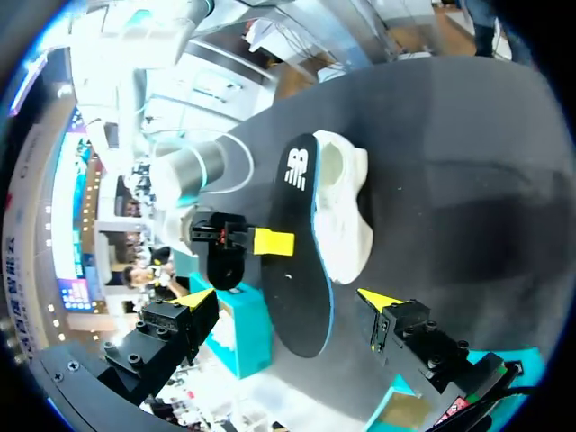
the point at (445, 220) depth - 25.1 centimeters
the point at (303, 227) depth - 18.5 centimeters
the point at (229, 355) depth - 56.6 centimeters
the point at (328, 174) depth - 33.9 centimeters
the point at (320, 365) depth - 40.4 centimeters
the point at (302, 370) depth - 44.2 centimeters
